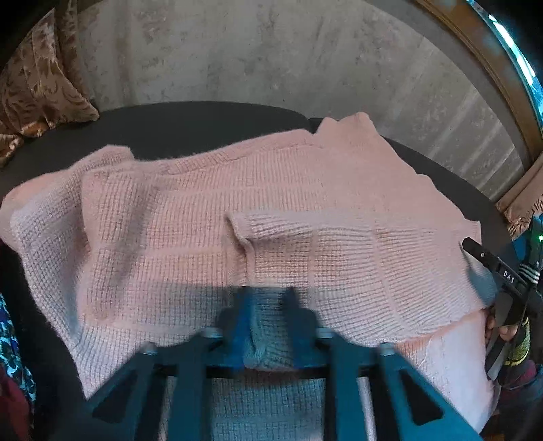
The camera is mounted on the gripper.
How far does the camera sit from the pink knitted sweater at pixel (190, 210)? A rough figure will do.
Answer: about 143 mm
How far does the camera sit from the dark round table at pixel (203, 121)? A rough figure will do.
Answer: about 214 mm
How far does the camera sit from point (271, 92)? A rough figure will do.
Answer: about 299 mm
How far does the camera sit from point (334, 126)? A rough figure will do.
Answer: about 248 mm
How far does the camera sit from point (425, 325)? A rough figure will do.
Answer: about 123 mm
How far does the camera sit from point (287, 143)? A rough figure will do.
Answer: about 197 mm
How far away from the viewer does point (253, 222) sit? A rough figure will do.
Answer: about 129 mm
